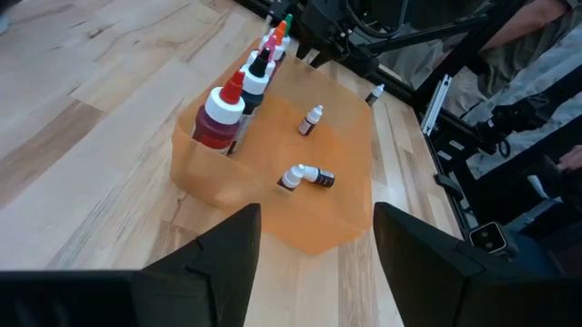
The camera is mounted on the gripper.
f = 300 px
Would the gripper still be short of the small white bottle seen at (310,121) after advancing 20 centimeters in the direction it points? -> yes
